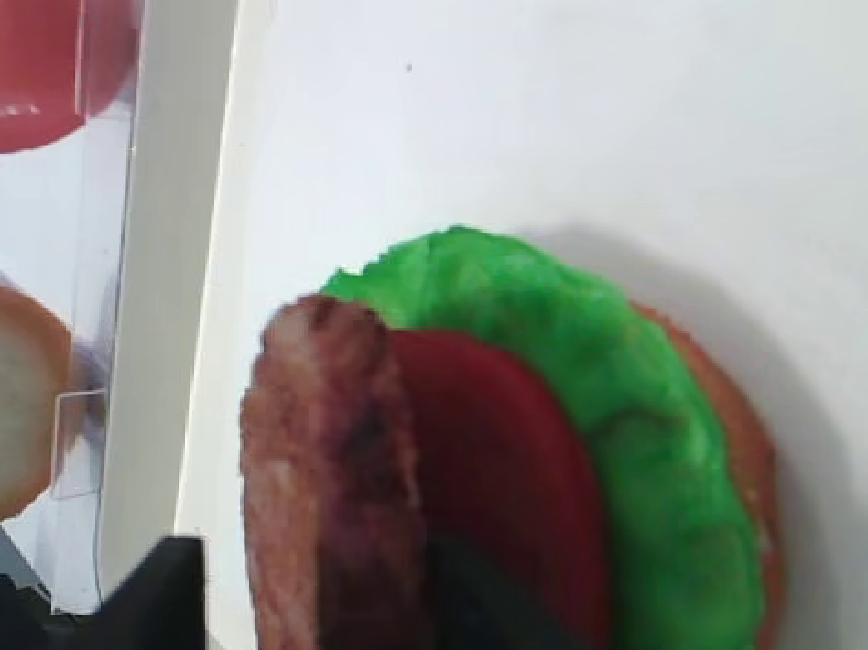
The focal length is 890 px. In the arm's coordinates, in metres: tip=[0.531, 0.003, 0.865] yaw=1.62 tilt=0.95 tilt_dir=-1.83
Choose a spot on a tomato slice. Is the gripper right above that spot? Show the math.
Tomato slice: at (506, 475)
Where the gripper would land: (629, 515)
Error right in the image: about 0.004 m
Error up in the image: about 0.013 m
Image right, in the arm's axes = (cos(yaw), sin(yaw)) = (cos(1.62), sin(1.62)) = (-0.049, 0.999)
Image up, in the arm's axes = (-sin(yaw), cos(yaw)) = (-0.999, -0.049)
Move = error right * image right + error up * image up = 0.004 * (-0.049, 0.999) + 0.013 * (-0.999, -0.049) = (-0.013, 0.003) m
Target = tip + move = (0.531, 0.003) + (-0.013, 0.003) = (0.518, 0.006) m
Length of the move = sqrt((-0.013)^2 + 0.003^2) = 0.013 m
Lined up (within 0.02 m)? 0.013 < 0.02, so yes
